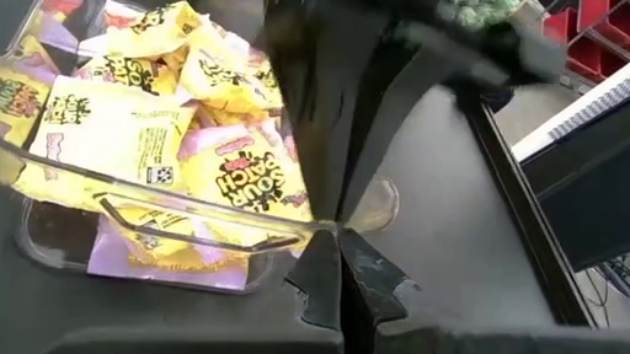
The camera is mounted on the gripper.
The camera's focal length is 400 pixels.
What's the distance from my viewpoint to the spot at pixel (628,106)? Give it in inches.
About 56.5 in.
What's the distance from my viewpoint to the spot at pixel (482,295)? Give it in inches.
About 14.2 in.
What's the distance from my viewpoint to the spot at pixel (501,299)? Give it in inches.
About 14.7 in.
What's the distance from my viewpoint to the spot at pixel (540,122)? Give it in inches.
About 130.1 in.
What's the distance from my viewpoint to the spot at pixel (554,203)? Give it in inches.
About 50.6 in.
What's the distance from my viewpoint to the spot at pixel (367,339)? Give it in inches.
About 2.8 in.
